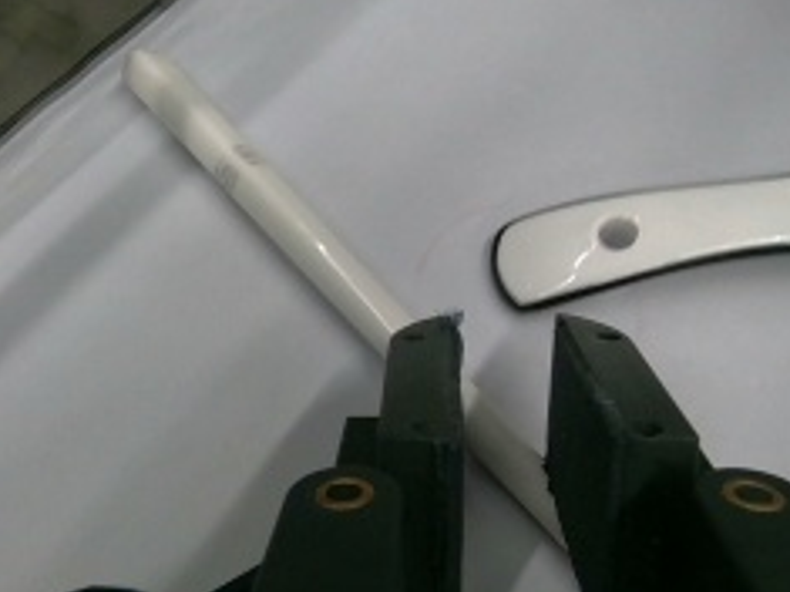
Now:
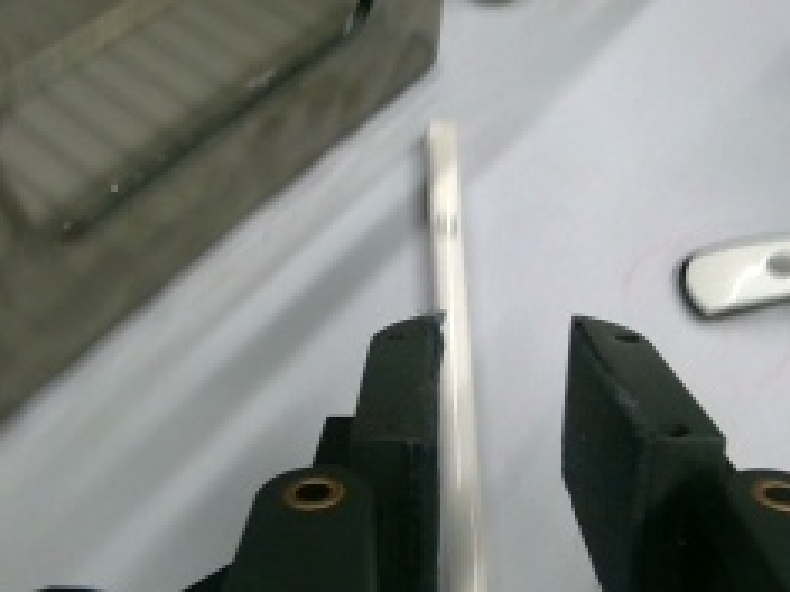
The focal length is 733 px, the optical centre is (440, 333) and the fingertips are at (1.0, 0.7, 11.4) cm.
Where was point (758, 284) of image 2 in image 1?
[586, 263]
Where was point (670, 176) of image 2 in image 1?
[493, 115]
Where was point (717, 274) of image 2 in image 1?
[536, 250]
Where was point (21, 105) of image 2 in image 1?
out of view
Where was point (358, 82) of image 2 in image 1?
[71, 5]
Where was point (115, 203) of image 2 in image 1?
out of view
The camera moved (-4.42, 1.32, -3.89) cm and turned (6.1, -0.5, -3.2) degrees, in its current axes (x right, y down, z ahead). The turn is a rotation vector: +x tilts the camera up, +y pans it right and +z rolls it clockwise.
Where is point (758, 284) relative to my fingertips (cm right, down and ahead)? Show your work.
Same point in image 1: (586, 263)
Lens distortion: small
With the camera's turn undone = (586, 263) rotated by (-6.1, 0.5, 3.2) degrees = (594, 350)
Parallax in x = 594 − 758 = -164 px
Pixels from centre = 594 − 440 = 154 px
Depth = (focal length × move right − pixels from centre × move ahead) / parallax = (733 × (-4.42) − 154 × (-3.89)) / (-164) = (-3239.86 − (-599.06)) / (-164) = -2640.8 / (-164) = 16.1 cm
Right of the camera = (x − centre x) × depth / focal length = (758 − 440) × 16.1 / 733 = 7.0 cm
Down from the camera = (y − centre y) × depth / focal length = (284 − 333) × 16.1 / 733 = -1.1 cm
Offset = (right, down, depth) − fingertips = (7.0, -1.1, 16.1) − (1.0, 0.7, 11.4) = (6.0, -1.8, 4.7) cm
Between the fingers? no
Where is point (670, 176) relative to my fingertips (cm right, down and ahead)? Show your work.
Same point in image 1: (493, 115)
Lens distortion: small
With the camera's turn undone = (493, 115) rotated by (-6.1, 0.5, 3.2) degrees = (508, 201)
Parallax in x = 508 − 670 = -162 px
Pixels from centre = 508 − 440 = 68 px
Depth = (focal length × move right − pixels from centre × move ahead) / parallax = (733 × (-4.42) − 68 × (-3.89)) / (-162) = (-3239.86 − (-264.52)) / (-162) = -2975.34 / (-162) = 18.4 cm
Right of the camera = (x − centre x) × depth / focal length = (670 − 440) × 18.4 / 733 = 5.8 cm
Down from the camera = (y − centre y) × depth / focal length = (176 − 333) × 18.4 / 733 = -3.9 cm
Offset = (right, down, depth) − fingertips = (5.8, -3.9, 18.4) − (1.0, 0.7, 11.4) = (4.8, -4.6, 7.0) cm
Between the fingers? no
